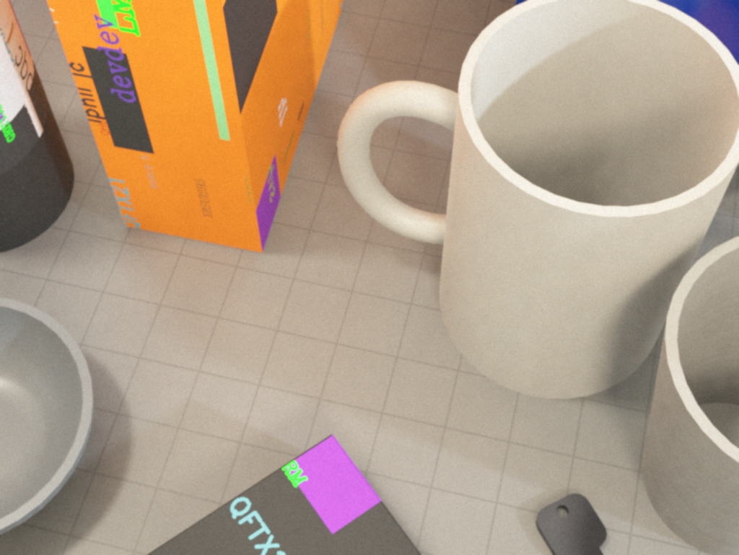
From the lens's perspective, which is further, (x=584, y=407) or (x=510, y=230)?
(x=584, y=407)

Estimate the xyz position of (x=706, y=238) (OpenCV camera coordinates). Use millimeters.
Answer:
(120, -14, 406)

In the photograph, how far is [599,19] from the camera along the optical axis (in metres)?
0.326

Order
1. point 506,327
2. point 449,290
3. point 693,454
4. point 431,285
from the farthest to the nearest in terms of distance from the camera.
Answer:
point 431,285
point 449,290
point 506,327
point 693,454

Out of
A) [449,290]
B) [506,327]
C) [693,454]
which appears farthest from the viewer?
[449,290]

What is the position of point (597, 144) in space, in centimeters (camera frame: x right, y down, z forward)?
(7.5, -4.4, 37.3)

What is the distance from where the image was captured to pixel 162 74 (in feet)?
1.075

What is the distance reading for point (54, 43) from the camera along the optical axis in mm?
454

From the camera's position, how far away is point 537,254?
0.304m

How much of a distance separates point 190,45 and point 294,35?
78 mm

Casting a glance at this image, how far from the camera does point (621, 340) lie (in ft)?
1.127

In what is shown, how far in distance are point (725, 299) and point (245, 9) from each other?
15.8 cm

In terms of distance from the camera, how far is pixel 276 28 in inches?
14.14

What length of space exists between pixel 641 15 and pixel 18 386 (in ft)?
0.746

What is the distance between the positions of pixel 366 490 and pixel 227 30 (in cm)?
13.6

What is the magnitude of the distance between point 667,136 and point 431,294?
0.097 metres

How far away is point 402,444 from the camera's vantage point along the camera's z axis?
1.202 ft

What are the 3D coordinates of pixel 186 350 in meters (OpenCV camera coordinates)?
(-0.062, 0.025, 0.384)

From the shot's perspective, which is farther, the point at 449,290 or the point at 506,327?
the point at 449,290

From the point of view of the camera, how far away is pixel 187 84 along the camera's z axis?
329 millimetres

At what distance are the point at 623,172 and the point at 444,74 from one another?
9.7 centimetres

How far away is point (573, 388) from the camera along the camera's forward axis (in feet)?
1.205

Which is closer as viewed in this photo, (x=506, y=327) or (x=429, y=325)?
(x=506, y=327)
